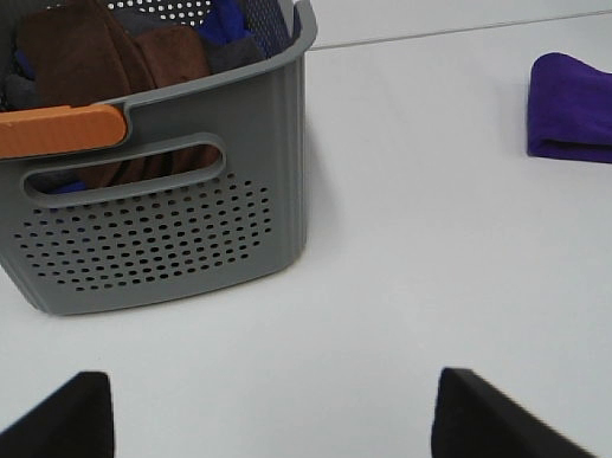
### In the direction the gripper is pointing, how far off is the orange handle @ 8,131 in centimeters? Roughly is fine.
23

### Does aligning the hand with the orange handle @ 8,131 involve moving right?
no

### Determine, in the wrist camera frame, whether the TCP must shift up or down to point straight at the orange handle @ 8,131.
up

